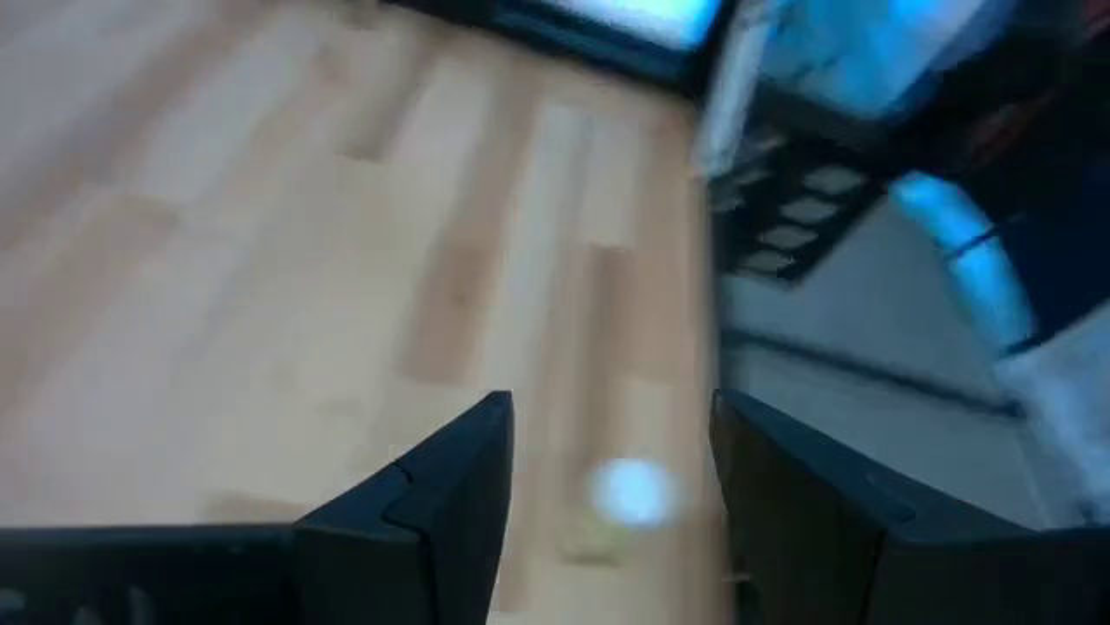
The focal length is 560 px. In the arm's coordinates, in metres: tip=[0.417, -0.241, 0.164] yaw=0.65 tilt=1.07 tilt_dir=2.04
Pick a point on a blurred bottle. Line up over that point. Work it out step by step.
Blurred bottle: pixel (628, 495)
Going straight down, the gripper lands at: (463, 612)
Offset right in the picture ≈ 0.050 m
Offset up in the picture ≈ 0.031 m
Picture right, in the arm's axes = (cos(yaw), sin(yaw)) = (cos(0.65), sin(0.65)) = (0.796, 0.605)
Picture up, in the arm's axes = (-sin(yaw), cos(yaw)) = (-0.605, 0.796)
Move = offset right * picture right + offset up * picture up = 0.050 * (0.796, 0.605) + 0.031 * (-0.605, 0.796) = (0.021, 0.055) m
Target = tip + move = (0.417, -0.241) + (0.021, 0.055) = (0.438, -0.186) m
Length of the move = sqrt(0.021^2 + 0.055^2) = 0.059 m
Lined up before moving (within 0.02 m)? 0.059 >= 0.02, so no
